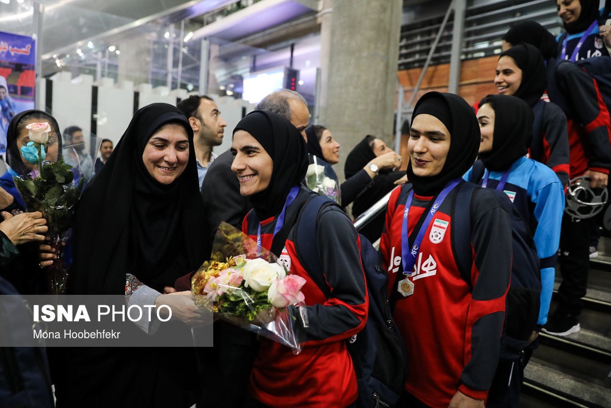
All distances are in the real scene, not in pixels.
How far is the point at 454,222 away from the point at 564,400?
1670 millimetres

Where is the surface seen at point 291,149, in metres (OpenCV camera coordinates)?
(-0.05, -0.20, 1.75)

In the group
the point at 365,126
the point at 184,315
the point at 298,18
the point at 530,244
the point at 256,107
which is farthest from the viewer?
the point at 298,18

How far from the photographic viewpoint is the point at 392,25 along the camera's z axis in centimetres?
685

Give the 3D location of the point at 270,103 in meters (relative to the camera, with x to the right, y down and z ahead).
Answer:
(-0.20, -0.59, 2.73)

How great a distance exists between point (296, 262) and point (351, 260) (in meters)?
0.19

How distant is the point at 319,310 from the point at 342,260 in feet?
0.56

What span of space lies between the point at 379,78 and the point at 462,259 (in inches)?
217

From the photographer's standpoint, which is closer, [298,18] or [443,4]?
[443,4]

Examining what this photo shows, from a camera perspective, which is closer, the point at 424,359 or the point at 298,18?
the point at 424,359

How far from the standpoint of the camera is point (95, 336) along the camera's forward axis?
174 centimetres

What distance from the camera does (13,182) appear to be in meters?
2.21

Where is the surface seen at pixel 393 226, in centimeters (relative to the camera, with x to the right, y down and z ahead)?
(37, 9, 195)

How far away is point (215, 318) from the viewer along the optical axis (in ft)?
5.12

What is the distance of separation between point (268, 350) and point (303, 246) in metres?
0.38

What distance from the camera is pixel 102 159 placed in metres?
5.99

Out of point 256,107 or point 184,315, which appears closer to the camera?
point 184,315

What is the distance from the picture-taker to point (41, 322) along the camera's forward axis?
179 cm

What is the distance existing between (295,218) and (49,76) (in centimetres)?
585

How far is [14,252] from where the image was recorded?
1714 mm

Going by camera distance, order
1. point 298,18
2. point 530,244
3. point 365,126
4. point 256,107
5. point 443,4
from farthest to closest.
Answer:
1. point 298,18
2. point 443,4
3. point 365,126
4. point 256,107
5. point 530,244

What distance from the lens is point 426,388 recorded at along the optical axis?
1.78 meters

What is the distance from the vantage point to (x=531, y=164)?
223 cm
